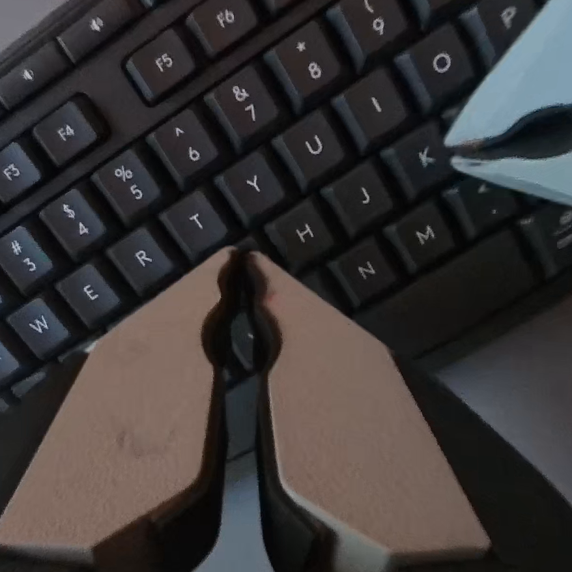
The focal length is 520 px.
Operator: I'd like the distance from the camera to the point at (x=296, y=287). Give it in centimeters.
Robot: Approx. 11.6 centimeters
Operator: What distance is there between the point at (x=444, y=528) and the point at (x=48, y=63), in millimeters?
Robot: Approx. 138 millimeters
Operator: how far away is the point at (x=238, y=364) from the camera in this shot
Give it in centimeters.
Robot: Approx. 16.0 centimeters
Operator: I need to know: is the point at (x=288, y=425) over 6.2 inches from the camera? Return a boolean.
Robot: False
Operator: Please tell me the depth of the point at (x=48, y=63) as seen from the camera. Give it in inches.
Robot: Approx. 5.3 inches
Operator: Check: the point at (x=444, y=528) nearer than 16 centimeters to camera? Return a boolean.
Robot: True
